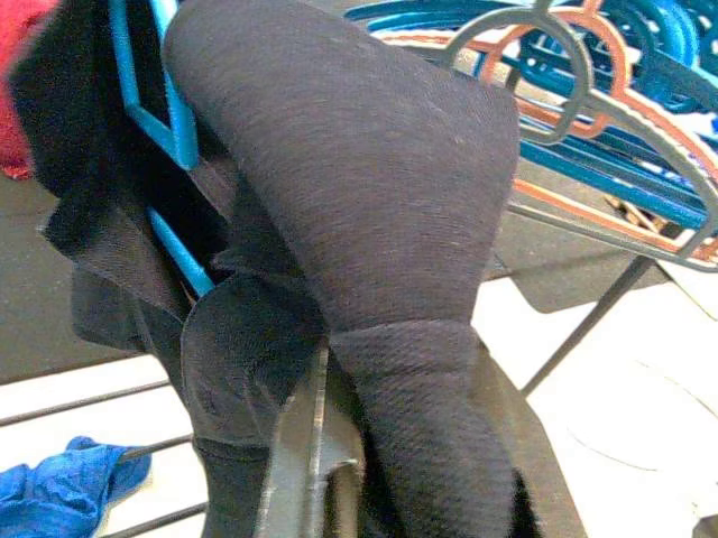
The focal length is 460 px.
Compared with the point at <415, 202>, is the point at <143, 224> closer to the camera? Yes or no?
no
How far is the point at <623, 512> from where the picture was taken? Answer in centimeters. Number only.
84.2
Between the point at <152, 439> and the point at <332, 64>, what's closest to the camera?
point at <332, 64>
